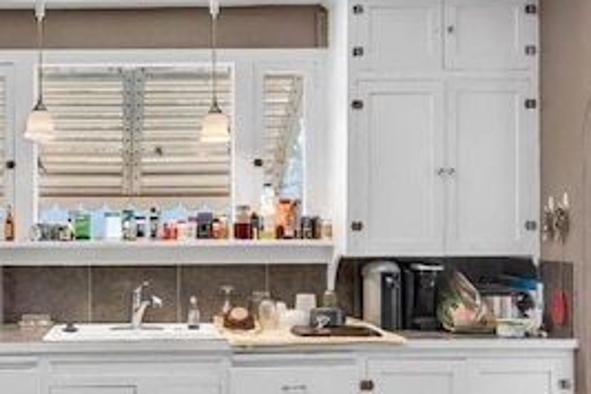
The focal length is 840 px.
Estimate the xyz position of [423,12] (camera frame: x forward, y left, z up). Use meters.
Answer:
(4.19, -0.58, 0.87)

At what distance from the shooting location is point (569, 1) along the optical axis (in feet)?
13.1

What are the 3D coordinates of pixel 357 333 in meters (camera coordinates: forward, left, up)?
(3.90, -0.27, -0.62)

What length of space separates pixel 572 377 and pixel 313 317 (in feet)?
3.76

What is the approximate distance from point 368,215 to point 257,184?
24.8 inches

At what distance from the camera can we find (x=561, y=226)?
13.3 ft

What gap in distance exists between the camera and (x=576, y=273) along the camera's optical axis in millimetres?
3972

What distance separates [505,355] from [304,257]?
106 centimetres

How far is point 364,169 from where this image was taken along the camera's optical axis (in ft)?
13.5

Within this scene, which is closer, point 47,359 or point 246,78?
point 47,359

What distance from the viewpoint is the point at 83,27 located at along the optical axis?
14.0 ft

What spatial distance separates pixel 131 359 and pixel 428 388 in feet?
4.32

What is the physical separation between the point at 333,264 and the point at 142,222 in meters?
0.99

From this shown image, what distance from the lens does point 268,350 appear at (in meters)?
3.73

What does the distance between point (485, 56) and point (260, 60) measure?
1.08 m

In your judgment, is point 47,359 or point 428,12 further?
point 428,12

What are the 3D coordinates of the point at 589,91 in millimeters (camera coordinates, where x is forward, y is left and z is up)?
(3854, -1212, 438)

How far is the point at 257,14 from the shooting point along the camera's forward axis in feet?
14.6

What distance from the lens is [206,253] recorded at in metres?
4.28

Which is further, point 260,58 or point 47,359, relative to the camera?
point 260,58

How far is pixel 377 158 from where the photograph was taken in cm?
412
